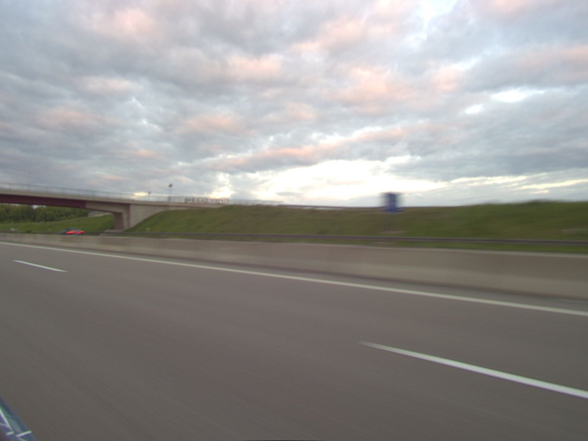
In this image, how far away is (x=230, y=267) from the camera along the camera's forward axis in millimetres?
13107

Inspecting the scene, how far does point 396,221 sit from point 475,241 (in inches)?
424

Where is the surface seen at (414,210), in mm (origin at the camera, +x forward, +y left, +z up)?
(35922, -11679, 991)

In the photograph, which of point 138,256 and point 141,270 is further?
point 138,256

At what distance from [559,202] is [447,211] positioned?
817cm

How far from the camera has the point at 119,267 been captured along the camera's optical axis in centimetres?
1311

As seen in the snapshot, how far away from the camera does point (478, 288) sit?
322 inches

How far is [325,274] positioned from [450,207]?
27111mm

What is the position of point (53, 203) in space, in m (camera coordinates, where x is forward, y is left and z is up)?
(60.84, 40.53, 2.84)

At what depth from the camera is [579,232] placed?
25199 millimetres

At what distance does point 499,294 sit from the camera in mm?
7605

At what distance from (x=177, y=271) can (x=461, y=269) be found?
854cm

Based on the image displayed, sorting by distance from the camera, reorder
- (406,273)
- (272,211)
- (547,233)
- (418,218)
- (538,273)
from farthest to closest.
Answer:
(272,211)
(418,218)
(547,233)
(406,273)
(538,273)

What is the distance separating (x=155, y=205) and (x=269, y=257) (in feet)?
214

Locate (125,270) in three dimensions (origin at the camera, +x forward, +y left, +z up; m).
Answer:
(12.25, 5.71, -1.65)

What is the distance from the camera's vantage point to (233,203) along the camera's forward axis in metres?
65.1

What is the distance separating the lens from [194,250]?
51.0 ft

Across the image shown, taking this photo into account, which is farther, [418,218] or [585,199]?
[418,218]

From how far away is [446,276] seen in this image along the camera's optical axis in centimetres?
871

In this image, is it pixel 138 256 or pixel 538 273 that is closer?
pixel 538 273

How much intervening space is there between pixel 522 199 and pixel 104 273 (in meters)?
31.3

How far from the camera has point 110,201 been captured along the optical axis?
66.4 meters

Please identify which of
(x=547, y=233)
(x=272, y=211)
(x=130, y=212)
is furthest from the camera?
(x=130, y=212)
